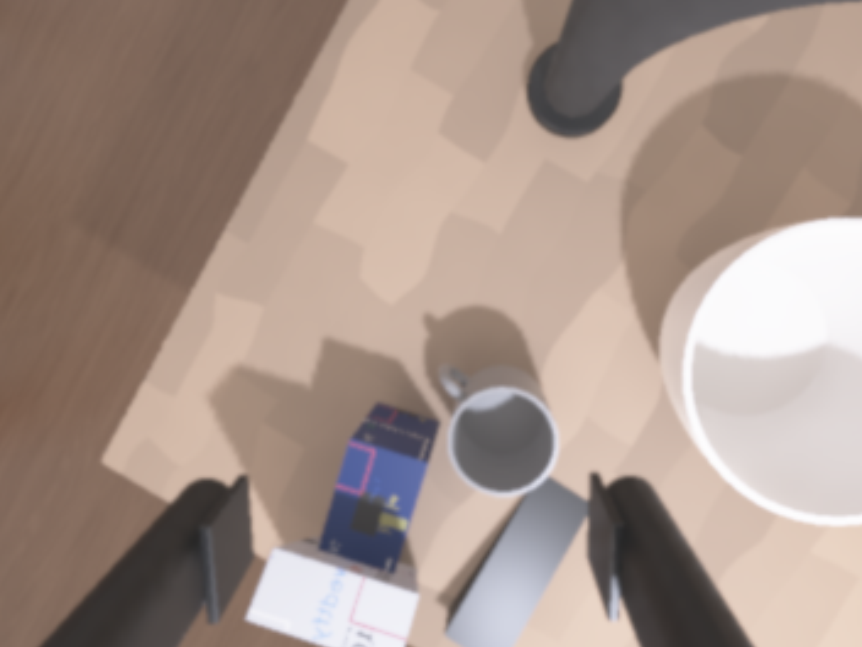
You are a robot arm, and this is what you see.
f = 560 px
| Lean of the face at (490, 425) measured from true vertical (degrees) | 90 |
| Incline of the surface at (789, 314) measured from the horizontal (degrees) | 0 |
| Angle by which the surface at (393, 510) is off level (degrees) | 0 |
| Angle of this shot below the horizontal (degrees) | 80 |
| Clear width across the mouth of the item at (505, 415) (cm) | 9 |
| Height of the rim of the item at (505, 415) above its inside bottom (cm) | 9 |
